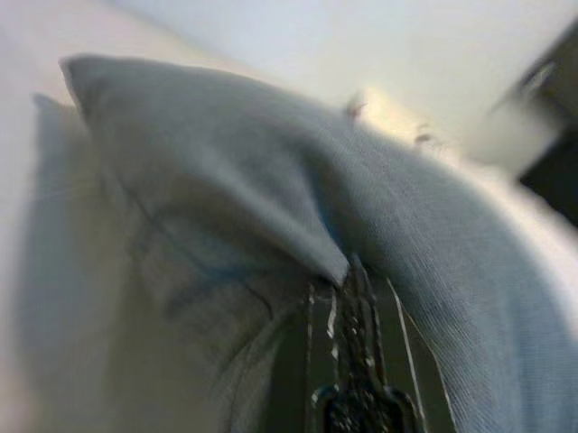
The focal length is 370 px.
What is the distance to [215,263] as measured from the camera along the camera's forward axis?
127 millimetres

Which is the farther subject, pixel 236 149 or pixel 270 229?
pixel 236 149

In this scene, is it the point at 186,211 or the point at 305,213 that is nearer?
the point at 305,213

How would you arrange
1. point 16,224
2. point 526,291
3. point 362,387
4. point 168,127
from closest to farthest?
point 362,387
point 526,291
point 168,127
point 16,224

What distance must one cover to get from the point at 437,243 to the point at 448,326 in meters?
0.025

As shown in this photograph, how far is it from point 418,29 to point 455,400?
39.26 inches

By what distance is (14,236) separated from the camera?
24.0cm

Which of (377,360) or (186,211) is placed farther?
(186,211)

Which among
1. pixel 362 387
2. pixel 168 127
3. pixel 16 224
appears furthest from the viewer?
pixel 16 224

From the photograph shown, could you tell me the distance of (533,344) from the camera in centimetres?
11.6

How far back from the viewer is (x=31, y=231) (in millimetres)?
248

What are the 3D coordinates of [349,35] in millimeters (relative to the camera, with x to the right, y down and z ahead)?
(133, -428, 854)

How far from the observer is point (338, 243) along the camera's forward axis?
0.107 m

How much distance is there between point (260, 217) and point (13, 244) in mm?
208

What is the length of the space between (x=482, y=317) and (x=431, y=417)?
4.9cm

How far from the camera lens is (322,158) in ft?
0.405

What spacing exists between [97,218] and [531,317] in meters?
0.280

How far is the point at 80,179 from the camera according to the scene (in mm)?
302

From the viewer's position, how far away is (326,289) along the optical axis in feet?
0.297

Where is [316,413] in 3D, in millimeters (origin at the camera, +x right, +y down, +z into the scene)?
(4, 33, 62)

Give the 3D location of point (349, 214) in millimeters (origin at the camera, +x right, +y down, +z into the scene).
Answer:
(17, -1, 109)

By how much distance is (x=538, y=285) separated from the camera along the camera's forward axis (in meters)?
0.132

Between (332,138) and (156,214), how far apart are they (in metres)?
0.082
